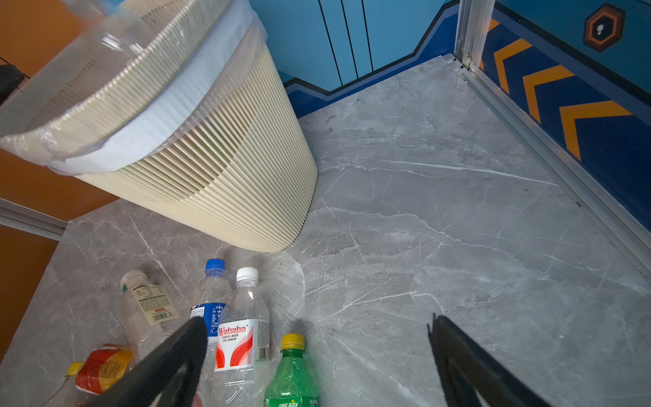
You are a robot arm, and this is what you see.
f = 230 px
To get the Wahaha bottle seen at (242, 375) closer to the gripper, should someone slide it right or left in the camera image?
right
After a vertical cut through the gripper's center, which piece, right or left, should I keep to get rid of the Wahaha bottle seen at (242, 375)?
right
